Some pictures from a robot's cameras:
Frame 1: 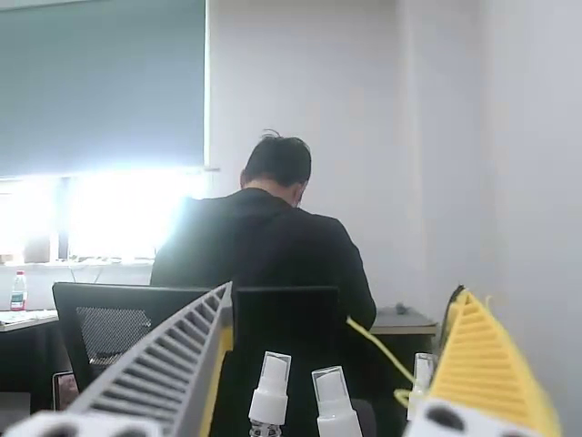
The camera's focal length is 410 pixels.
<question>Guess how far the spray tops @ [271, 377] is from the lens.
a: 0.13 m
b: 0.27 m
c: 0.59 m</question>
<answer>b</answer>
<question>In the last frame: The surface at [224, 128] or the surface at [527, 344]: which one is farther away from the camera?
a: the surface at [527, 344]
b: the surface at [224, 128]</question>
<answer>b</answer>
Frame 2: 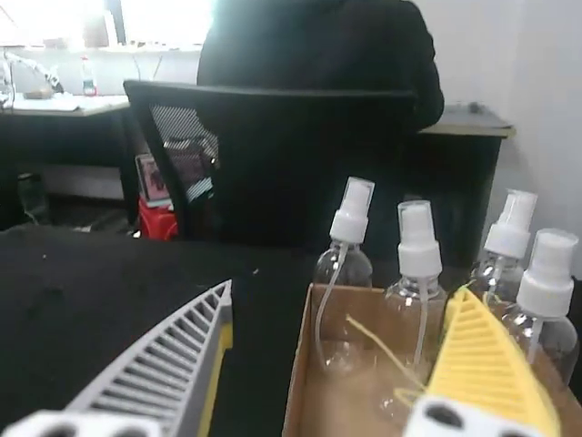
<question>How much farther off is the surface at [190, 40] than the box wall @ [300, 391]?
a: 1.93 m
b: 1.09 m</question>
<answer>a</answer>
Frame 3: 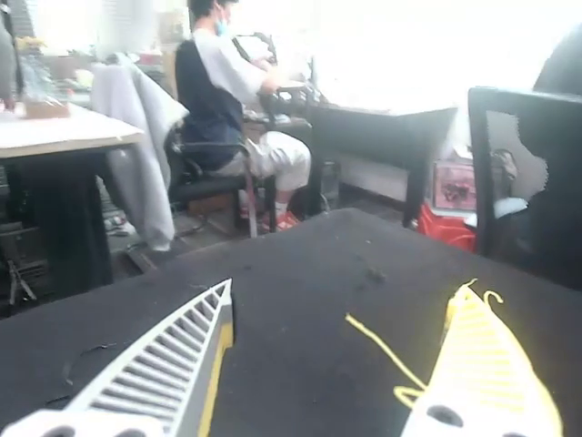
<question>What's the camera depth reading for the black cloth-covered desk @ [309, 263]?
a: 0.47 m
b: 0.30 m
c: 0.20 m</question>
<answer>a</answer>
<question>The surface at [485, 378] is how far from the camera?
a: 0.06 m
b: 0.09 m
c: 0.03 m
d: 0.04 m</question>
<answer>b</answer>
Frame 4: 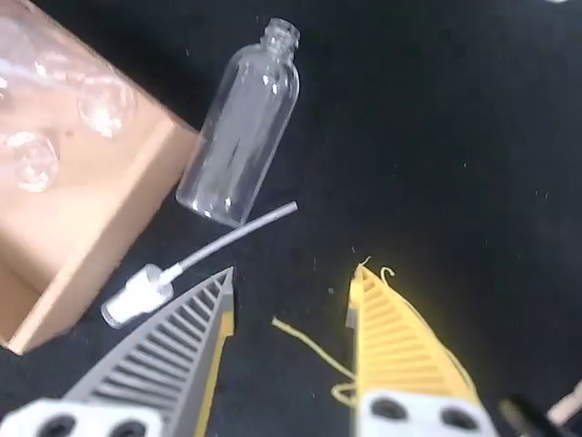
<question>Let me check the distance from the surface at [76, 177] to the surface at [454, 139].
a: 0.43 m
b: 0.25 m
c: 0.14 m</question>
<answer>b</answer>
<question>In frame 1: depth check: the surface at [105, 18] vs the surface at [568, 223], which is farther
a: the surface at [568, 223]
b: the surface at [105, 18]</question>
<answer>b</answer>
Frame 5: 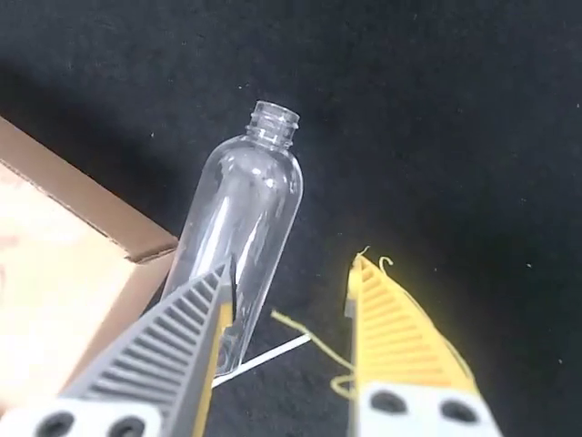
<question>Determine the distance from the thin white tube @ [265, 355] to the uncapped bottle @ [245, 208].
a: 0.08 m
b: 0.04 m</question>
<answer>a</answer>
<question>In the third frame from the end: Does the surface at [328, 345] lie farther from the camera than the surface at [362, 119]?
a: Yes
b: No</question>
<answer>b</answer>
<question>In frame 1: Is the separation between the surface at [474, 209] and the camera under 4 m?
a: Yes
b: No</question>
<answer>a</answer>
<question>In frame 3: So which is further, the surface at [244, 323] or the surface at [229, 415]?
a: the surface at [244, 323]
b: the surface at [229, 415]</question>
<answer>a</answer>
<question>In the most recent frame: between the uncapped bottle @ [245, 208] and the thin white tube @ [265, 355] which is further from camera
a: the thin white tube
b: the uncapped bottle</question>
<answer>a</answer>
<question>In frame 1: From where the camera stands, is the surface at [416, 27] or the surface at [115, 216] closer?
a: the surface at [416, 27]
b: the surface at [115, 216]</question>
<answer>a</answer>
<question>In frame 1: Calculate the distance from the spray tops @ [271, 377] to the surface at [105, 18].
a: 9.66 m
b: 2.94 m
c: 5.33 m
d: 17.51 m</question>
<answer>b</answer>
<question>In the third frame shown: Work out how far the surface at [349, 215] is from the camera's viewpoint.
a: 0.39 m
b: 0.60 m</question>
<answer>b</answer>
